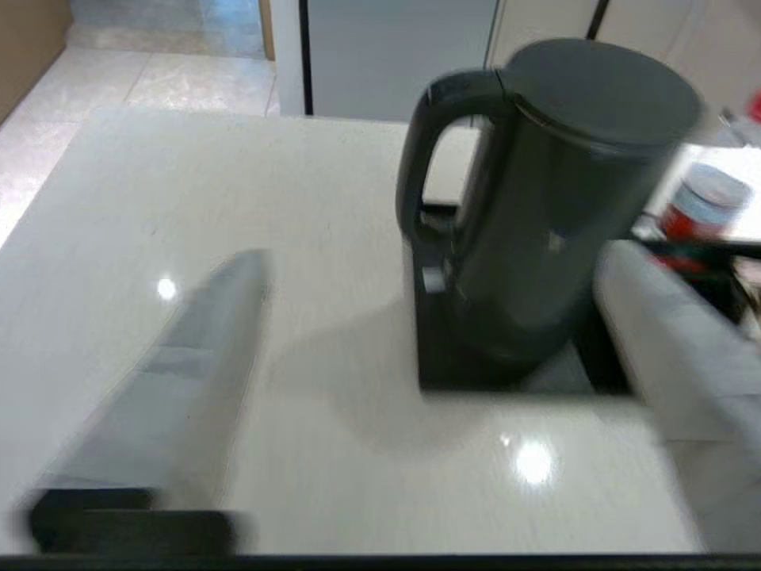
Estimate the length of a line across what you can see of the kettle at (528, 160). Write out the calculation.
Real size ≈ 25.5 cm
Edges: (444, 306), (598, 42)
Apparent size = √((598 − 444)² + (306 − 42)²) = 306 px
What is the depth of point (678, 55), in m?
1.930
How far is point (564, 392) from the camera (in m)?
0.484
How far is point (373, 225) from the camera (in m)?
0.611
